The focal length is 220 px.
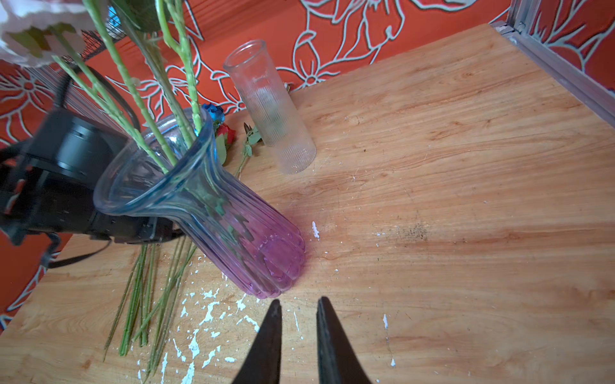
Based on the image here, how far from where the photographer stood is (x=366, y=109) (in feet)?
1.462

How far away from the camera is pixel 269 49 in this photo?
22.06 inches

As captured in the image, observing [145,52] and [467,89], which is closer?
[145,52]

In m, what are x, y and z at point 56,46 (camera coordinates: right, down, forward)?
(-0.147, -0.079, 0.130)

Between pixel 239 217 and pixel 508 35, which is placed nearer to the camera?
pixel 239 217

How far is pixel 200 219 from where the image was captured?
179 millimetres

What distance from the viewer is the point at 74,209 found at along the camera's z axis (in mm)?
241

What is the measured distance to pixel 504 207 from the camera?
252mm

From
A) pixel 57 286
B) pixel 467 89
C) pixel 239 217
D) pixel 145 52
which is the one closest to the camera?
pixel 145 52

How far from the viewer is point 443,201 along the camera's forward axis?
282 mm

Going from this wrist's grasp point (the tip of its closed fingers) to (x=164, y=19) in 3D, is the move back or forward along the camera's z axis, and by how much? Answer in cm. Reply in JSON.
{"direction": "forward", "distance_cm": 3.5}

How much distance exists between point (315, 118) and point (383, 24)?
25.9cm

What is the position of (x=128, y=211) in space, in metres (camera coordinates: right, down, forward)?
(-0.109, 0.016, 0.137)

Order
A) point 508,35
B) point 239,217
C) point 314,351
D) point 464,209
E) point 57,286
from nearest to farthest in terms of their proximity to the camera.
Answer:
1. point 239,217
2. point 314,351
3. point 464,209
4. point 508,35
5. point 57,286

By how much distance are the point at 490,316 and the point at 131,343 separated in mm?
477

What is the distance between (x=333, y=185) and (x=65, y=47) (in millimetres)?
317

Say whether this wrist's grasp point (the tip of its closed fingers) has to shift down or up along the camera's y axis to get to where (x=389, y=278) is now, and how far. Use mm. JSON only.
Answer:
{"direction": "down", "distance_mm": 54}

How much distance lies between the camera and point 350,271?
0.904ft

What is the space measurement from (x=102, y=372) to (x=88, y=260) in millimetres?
290

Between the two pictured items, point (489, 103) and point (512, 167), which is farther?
point (489, 103)

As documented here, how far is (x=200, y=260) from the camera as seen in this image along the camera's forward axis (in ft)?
1.246

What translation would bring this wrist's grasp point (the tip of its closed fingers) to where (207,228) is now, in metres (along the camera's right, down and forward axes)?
(-0.080, -0.016, 0.093)

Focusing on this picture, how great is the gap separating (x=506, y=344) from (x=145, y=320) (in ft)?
1.518

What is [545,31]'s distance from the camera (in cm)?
42.4

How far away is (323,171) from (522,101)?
315 millimetres

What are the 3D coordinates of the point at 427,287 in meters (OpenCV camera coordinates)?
(0.140, 0.105, 0.236)

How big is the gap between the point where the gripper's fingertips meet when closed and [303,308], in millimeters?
201
